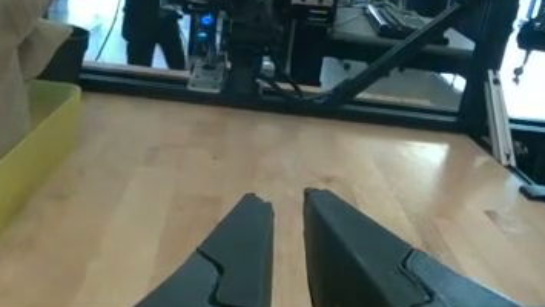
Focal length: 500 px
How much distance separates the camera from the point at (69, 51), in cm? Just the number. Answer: 62.8
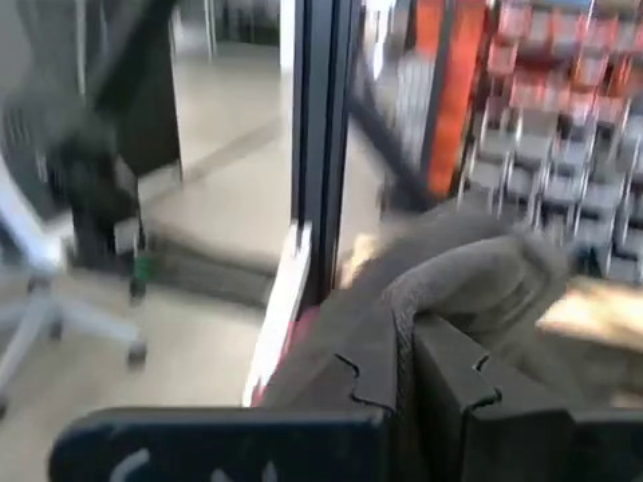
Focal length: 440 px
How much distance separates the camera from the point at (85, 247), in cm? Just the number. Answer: 47.3
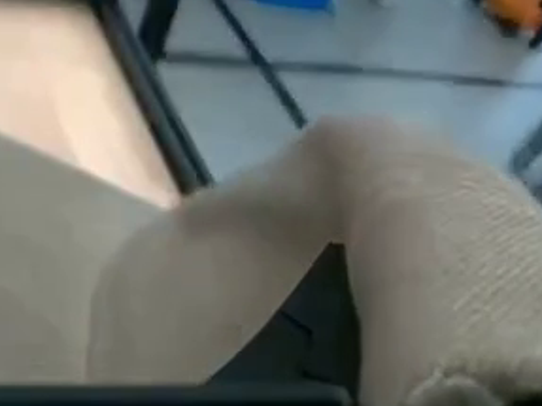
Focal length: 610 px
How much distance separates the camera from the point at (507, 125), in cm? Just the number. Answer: 287.7
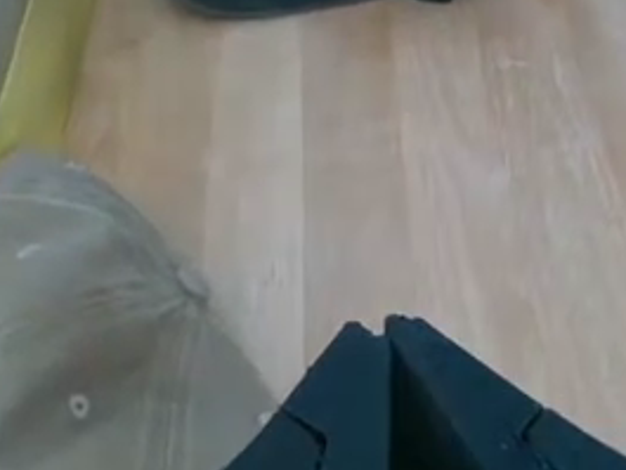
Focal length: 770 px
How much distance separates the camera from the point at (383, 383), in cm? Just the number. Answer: 8.4
